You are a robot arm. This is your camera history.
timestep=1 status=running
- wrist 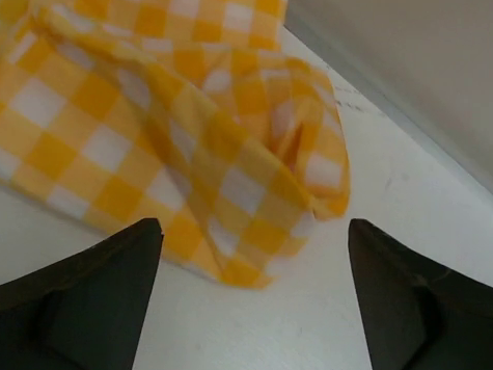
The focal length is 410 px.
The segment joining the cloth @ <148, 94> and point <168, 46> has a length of 11 centimetres.
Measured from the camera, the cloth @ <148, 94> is 26 centimetres away.
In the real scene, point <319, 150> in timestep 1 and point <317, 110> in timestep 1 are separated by 4 centimetres, point to point.
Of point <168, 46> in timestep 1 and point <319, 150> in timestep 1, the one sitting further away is point <168, 46> in timestep 1.
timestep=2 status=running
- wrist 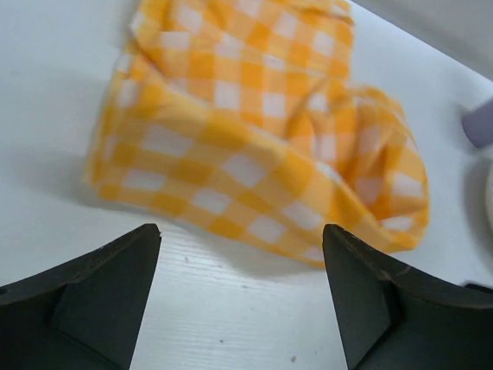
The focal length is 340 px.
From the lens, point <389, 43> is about 51 centimetres away.
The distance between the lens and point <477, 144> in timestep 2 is 51 centimetres.
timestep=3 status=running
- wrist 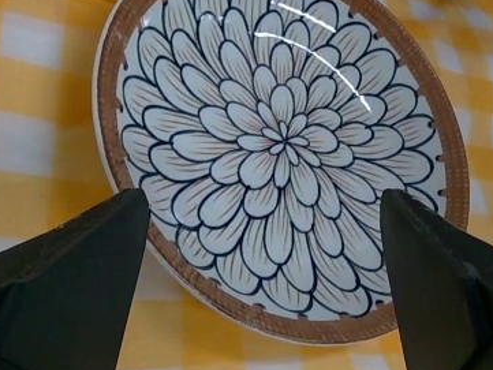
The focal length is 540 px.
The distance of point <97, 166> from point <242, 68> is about 9 centimetres.
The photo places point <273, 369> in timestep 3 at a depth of 23 centimetres.
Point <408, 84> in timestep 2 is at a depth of 49 centimetres.
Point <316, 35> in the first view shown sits 43 centimetres from the camera.
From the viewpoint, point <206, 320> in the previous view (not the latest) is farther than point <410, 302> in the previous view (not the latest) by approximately 20 centimetres.
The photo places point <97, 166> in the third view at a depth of 23 centimetres.
